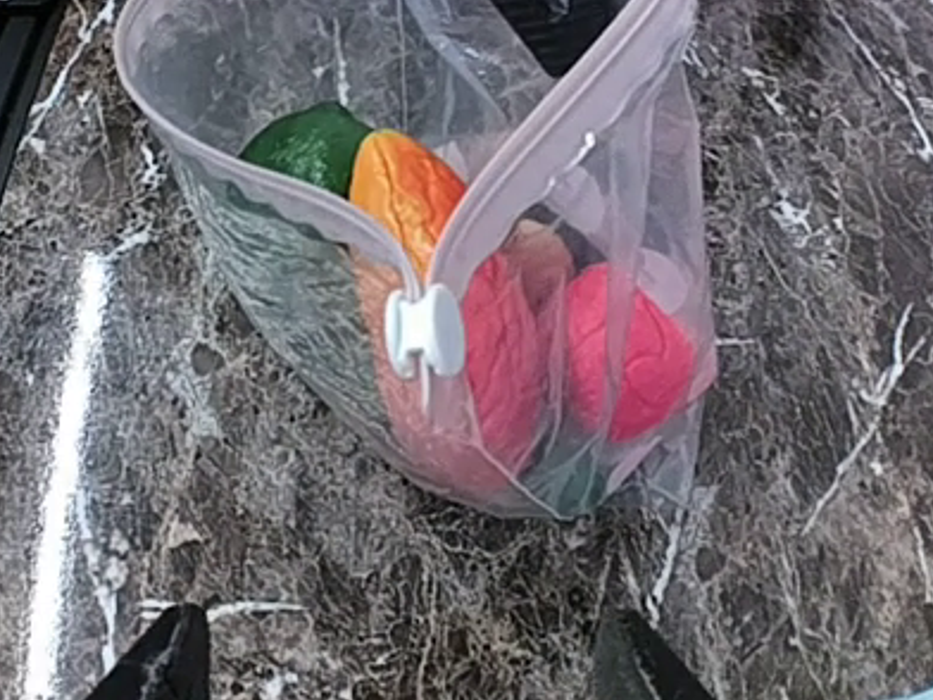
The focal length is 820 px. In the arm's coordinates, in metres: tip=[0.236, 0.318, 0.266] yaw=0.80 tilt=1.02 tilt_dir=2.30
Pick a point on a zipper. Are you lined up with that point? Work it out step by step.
Zipper: pixel (577, 127)
Spot straight below the gripper: (339, 683)
Error right in the picture ≈ 0.035 m
Error up in the picture ≈ 0.094 m
Picture right, in the arm's axes = (cos(yaw), sin(yaw)) = (cos(0.80), sin(0.80)) = (0.697, 0.717)
Picture up, in the arm's axes = (-sin(yaw), cos(yaw)) = (-0.717, 0.697)
Move = error right * picture right + error up * picture up = 0.035 * (0.697, 0.717) + 0.094 * (-0.717, 0.697) = (-0.043, 0.091) m
Goal = tip + move = (0.236, 0.318) + (-0.043, 0.091) = (0.193, 0.409) m
Distance to move = sqrt((-0.043)^2 + 0.091^2) = 0.101 m
Lined up (within 0.02 m)? 0.101 >= 0.02, so no
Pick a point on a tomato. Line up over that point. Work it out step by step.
Tomato: pixel (636, 353)
Spot straight below the gripper: (339, 683)
Error right in the picture ≈ 0.094 m
Error up in the picture ≈ 0.104 m
Picture right, in the arm's axes = (cos(yaw), sin(yaw)) = (cos(0.80), sin(0.80)) = (0.697, 0.717)
Picture up, in the arm's axes = (-sin(yaw), cos(yaw)) = (-0.717, 0.697)
Move = error right * picture right + error up * picture up = 0.094 * (0.697, 0.717) + 0.104 * (-0.717, 0.697) = (-0.009, 0.140) m
Goal = tip + move = (0.236, 0.318) + (-0.009, 0.140) = (0.227, 0.458) m
Distance to move = sqrt((-0.009)^2 + 0.140^2) = 0.140 m
Lined up before moving (within 0.02 m)? 0.140 >= 0.02, so no
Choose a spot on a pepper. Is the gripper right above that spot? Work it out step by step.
Pepper: pixel (410, 191)
Spot straight below the gripper: (339, 683)
Error right in the picture ≈ 0.013 m
Error up in the picture ≈ 0.139 m
Picture right, in the arm's axes = (cos(yaw), sin(yaw)) = (cos(0.80), sin(0.80)) = (0.697, 0.717)
Picture up, in the arm's axes = (-sin(yaw), cos(yaw)) = (-0.717, 0.697)
Move = error right * picture right + error up * picture up = 0.013 * (0.697, 0.717) + 0.139 * (-0.717, 0.697) = (-0.091, 0.106) m
Goal = tip + move = (0.236, 0.318) + (-0.091, 0.106) = (0.145, 0.424) m
Distance to move = sqrt((-0.091)^2 + 0.106^2) = 0.140 m
Lined up (within 0.02 m)? 0.140 >= 0.02, so no
